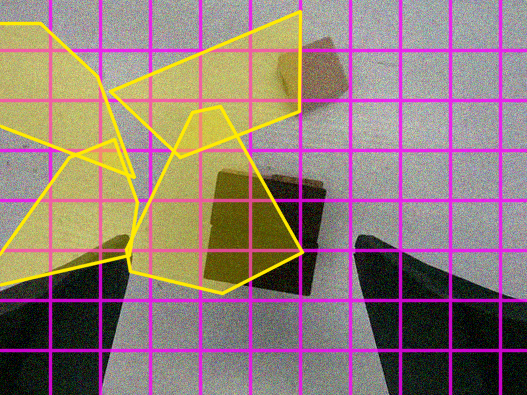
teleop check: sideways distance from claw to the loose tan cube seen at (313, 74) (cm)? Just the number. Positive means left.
-3.6
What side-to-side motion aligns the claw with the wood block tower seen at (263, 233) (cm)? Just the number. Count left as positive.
-0.9
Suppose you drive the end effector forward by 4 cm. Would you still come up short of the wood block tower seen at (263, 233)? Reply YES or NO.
NO
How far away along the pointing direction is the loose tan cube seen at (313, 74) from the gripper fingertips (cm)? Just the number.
9.2
